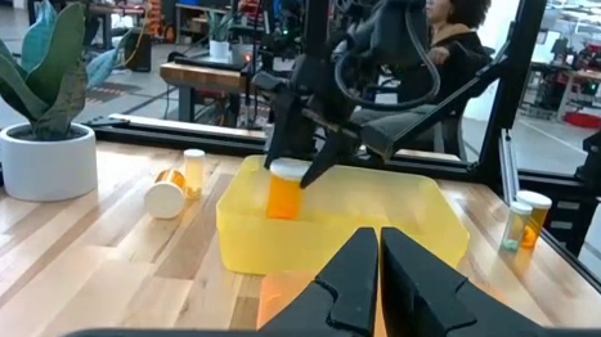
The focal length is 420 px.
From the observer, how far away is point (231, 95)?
1906mm

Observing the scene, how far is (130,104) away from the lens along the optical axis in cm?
400.8

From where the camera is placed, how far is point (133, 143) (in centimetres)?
78.4

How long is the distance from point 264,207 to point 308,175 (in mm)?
107

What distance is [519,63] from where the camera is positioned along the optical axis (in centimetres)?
70.2

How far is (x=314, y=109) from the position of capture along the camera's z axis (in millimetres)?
500

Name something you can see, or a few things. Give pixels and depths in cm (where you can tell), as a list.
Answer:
- medicine bottle [285,193]: 51.5 cm
- person [454,19]

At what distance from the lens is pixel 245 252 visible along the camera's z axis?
0.418 meters

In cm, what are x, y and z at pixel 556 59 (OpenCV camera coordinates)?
(283.3, -120.9, 432.5)

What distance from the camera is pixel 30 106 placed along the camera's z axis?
1.657 ft

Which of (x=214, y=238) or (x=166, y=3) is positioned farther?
(x=166, y=3)

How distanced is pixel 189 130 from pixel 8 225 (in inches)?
15.57

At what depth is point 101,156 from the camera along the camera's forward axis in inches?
27.92

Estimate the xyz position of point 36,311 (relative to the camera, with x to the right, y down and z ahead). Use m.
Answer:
(-0.212, 0.117, 0.358)

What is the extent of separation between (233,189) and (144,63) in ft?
16.136

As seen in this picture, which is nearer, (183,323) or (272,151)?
(183,323)

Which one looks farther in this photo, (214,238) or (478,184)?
(478,184)

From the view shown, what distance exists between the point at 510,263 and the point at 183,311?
0.392 meters
